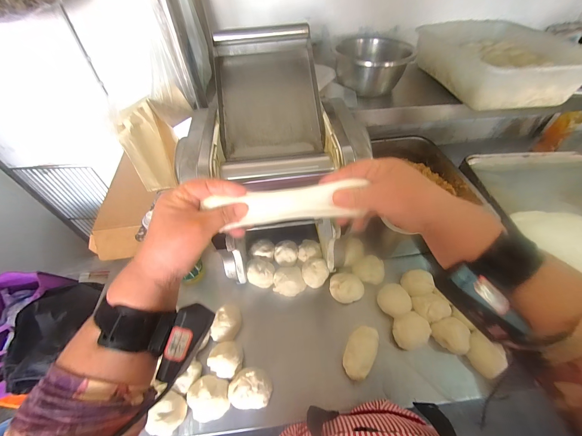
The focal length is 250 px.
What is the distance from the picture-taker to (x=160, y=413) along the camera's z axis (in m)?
0.422

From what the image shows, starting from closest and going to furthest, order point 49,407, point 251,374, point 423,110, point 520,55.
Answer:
point 49,407
point 251,374
point 520,55
point 423,110

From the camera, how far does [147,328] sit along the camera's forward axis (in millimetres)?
222

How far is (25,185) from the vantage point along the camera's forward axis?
927 mm

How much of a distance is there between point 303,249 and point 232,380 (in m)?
0.314

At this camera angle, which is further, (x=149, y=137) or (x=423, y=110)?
(x=423, y=110)

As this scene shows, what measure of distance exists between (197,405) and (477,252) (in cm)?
50.2

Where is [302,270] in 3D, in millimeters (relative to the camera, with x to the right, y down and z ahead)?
(28, 130, 599)

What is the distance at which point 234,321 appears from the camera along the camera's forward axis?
530mm

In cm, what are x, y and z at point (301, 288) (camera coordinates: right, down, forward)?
(2.5, 16.8, 58.7)

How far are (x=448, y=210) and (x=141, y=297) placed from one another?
0.298 m

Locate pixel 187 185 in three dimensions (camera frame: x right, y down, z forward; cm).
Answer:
(-10.4, -3.3, 24.5)

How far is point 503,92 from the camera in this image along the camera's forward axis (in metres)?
0.506

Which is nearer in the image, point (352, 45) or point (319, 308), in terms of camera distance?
point (352, 45)

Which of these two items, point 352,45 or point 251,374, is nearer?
point 251,374

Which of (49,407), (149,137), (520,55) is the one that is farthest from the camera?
(520,55)

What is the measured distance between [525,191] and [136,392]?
899 mm

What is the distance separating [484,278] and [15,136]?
1344mm

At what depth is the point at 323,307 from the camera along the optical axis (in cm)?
81.4

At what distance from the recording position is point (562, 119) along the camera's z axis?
2.703ft

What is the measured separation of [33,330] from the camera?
0.625 metres

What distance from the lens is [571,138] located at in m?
1.003

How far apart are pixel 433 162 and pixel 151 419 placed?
869mm
